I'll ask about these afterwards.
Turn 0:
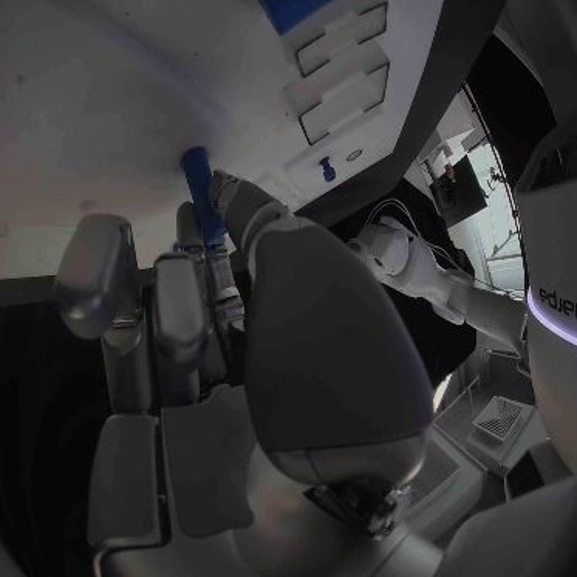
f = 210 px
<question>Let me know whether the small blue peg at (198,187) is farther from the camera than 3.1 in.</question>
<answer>Yes.</answer>
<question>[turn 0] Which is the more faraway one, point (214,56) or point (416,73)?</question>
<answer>Point (416,73).</answer>
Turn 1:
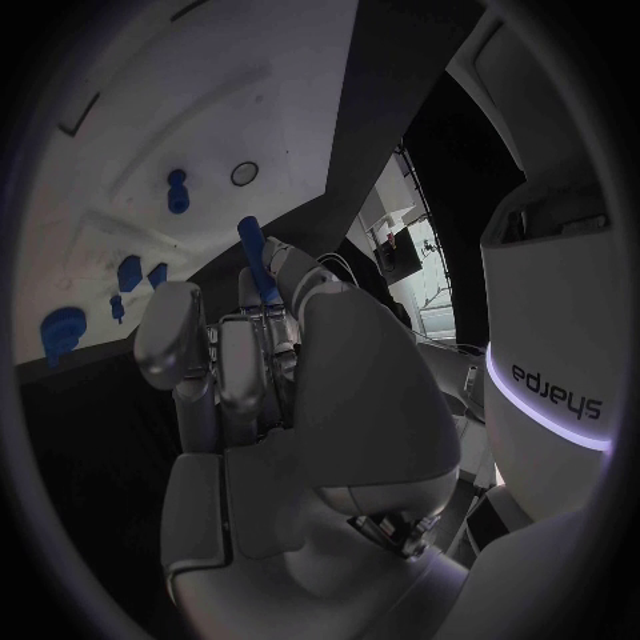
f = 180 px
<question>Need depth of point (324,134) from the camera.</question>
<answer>4.7 in.</answer>
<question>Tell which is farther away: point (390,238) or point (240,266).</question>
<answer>Point (390,238).</answer>
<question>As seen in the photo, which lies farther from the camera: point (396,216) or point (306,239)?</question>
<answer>Point (396,216).</answer>
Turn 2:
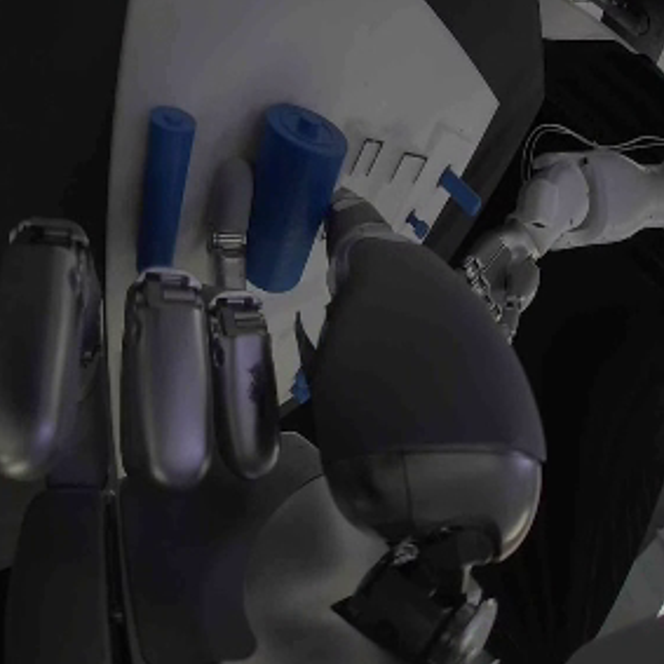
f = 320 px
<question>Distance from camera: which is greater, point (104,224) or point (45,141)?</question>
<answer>Point (104,224).</answer>
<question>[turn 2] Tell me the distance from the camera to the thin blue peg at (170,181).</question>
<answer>3.1 in.</answer>
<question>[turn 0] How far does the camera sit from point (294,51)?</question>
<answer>2.9 in.</answer>
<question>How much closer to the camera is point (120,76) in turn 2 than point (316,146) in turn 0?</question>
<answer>4.7 in.</answer>
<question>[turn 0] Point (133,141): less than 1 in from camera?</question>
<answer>No.</answer>
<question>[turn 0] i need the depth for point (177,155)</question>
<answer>3.9 in.</answer>
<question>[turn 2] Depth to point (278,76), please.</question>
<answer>3.6 in.</answer>
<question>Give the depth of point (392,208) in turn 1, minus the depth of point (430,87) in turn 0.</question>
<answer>47.3 in.</answer>
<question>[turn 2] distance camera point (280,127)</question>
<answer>3.6 in.</answer>
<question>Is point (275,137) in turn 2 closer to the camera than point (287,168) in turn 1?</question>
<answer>Yes.</answer>
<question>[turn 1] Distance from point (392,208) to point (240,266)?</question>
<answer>58.6 in.</answer>
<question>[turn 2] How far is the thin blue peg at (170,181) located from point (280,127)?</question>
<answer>1.5 in.</answer>
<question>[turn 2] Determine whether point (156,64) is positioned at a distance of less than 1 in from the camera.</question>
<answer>No.</answer>
